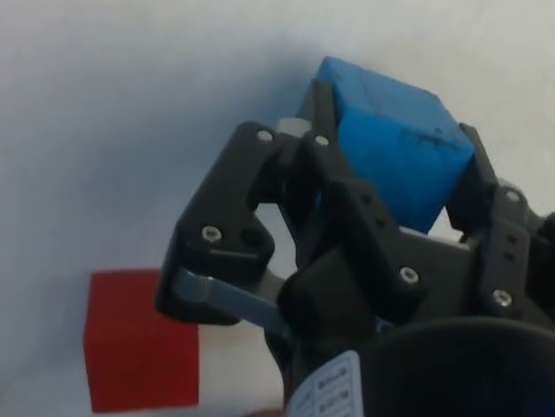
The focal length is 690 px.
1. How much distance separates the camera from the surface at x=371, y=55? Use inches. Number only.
11.9
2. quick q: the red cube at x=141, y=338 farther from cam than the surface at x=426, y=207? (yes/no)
Yes
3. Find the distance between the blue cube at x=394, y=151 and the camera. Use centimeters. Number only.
21.2
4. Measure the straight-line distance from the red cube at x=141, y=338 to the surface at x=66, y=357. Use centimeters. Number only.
8.2
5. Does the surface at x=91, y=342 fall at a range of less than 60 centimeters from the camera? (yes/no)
Yes
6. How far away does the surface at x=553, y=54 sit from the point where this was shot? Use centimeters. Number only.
31.4
